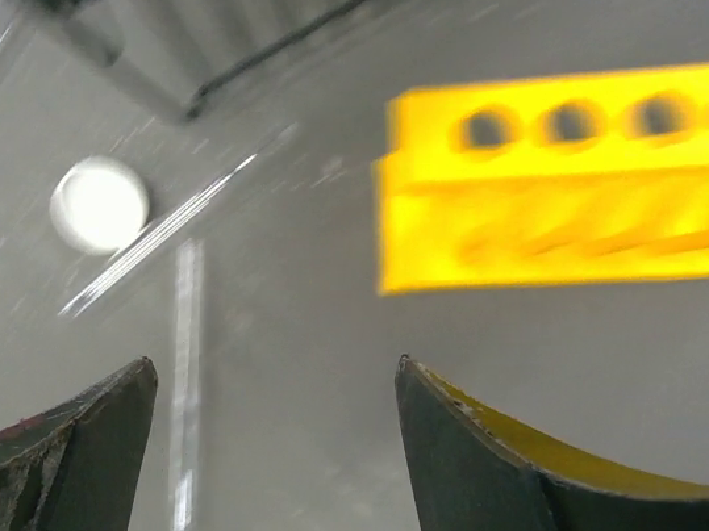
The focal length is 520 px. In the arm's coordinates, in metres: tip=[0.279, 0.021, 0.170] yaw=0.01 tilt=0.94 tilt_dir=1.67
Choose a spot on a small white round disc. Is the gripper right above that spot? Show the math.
Small white round disc: at (99, 208)
Spot straight below the gripper: (309, 356)
Error right in the picture: about -0.126 m
Error up in the picture: about 0.087 m
Picture right, in the arm's axes = (cos(yaw), sin(yaw)) = (cos(0.01), sin(0.01)) = (1.000, 0.010)
Picture up, in the arm's axes = (-sin(yaw), cos(yaw)) = (-0.010, 1.000)
Move = error right * picture right + error up * picture up = -0.126 * (1.000, 0.010) + 0.087 * (-0.010, 1.000) = (-0.127, 0.086) m
New position = tip + move = (0.279, 0.021) + (-0.127, 0.086) = (0.152, 0.107) m
Distance to move = sqrt((-0.127)^2 + 0.086^2) = 0.153 m
Lined up (within 0.02 m)? 0.153 >= 0.02, so no
